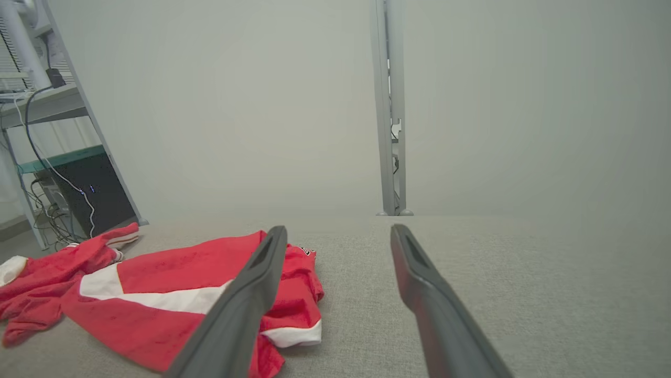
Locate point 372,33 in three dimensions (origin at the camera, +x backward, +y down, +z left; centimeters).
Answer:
(-59.5, -41.0, -8.9)

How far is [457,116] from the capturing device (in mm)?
618

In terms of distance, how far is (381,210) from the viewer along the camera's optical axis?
0.75 metres

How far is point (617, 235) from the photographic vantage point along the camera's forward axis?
0.32 metres

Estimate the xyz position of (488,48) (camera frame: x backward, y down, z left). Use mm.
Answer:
(-549, -352, -336)

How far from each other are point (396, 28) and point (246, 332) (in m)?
0.70

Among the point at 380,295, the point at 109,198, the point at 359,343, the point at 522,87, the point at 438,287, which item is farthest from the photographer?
the point at 109,198

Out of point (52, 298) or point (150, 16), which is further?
point (150, 16)

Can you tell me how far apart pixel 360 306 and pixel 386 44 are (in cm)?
60.5

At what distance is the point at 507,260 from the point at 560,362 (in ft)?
0.44

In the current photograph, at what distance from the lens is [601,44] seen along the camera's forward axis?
490 mm

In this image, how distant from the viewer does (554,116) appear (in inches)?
22.16

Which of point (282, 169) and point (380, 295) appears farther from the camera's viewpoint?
point (282, 169)

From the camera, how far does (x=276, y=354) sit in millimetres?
207

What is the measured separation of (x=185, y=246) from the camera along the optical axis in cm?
45.1

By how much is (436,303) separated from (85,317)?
0.33 m

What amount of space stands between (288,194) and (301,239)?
413mm

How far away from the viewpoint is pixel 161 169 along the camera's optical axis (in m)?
0.88

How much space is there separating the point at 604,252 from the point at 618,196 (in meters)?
0.47

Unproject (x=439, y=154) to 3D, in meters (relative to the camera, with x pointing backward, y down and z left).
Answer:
(-0.661, -0.143, -0.268)

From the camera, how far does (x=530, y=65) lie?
53.9cm

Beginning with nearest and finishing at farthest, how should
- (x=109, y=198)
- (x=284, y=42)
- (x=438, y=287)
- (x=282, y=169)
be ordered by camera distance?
(x=438, y=287) → (x=284, y=42) → (x=282, y=169) → (x=109, y=198)

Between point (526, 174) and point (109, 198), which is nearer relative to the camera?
point (526, 174)
